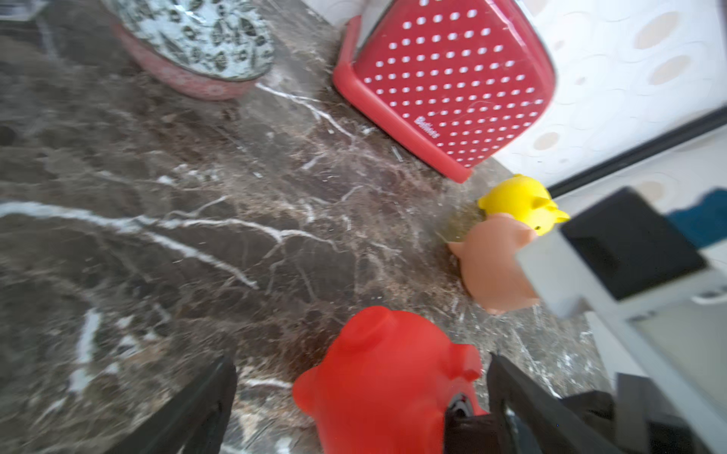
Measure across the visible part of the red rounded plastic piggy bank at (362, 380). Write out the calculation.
Real size ≈ 12.2 cm
Edges: (296, 380), (475, 380)
Size in the image = 475 − 296 = 179 px
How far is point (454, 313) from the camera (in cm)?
33.4
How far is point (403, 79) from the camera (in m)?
0.318
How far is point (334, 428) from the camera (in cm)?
14.1
